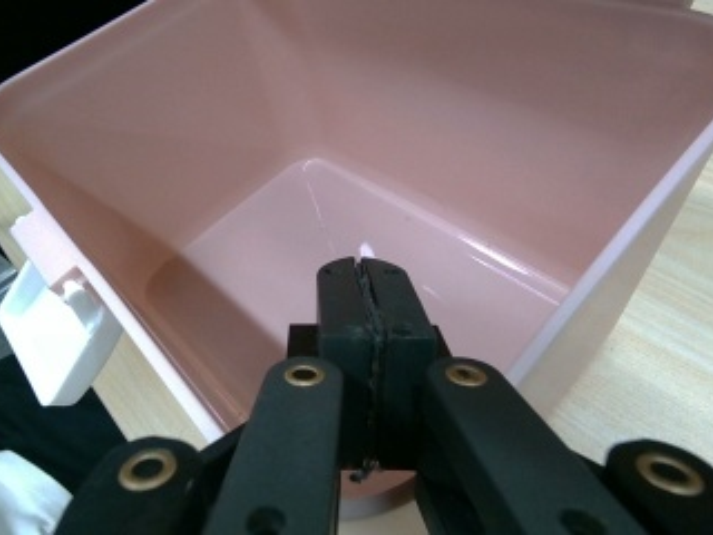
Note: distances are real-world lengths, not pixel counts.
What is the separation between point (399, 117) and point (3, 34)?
1000 millimetres

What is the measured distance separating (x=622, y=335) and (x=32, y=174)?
26.4cm

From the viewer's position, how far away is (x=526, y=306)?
0.232 meters

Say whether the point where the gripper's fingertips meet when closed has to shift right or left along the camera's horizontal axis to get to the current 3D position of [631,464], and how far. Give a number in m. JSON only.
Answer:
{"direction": "right", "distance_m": 0.032}

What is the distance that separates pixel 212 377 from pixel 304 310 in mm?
56

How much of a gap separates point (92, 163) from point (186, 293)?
0.084m

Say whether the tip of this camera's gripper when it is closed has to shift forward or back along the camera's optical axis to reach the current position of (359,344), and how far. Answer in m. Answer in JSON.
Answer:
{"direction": "back", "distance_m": 0.040}

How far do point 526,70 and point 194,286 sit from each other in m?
0.194

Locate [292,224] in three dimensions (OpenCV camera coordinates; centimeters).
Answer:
(-3.9, -2.6, 28.8)

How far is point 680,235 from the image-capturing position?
0.808ft

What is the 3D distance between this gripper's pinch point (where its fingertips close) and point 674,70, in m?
0.113

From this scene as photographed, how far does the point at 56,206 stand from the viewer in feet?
0.669

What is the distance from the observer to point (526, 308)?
23.2cm

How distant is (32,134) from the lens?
0.193 m

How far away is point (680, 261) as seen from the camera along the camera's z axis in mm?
237

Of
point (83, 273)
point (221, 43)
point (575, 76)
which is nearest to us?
point (83, 273)

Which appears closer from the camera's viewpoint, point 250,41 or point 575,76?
point 575,76

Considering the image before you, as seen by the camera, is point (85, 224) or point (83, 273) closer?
point (83, 273)

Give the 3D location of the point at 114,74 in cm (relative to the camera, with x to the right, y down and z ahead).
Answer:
(-10.9, -8.7, 20.9)

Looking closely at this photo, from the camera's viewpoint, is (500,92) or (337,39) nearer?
(500,92)

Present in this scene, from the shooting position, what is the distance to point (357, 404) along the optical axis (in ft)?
0.250

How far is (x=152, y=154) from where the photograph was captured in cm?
23.9

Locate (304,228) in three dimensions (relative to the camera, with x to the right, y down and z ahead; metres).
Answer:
(-0.031, -0.023, 0.284)

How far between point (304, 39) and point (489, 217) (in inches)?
5.19

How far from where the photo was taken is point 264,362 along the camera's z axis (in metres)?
0.232

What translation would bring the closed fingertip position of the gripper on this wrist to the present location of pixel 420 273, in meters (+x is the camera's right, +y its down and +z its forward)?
(0.033, -0.004, 0.140)

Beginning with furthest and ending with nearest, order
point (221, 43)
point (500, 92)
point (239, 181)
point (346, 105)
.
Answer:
point (239, 181)
point (346, 105)
point (221, 43)
point (500, 92)
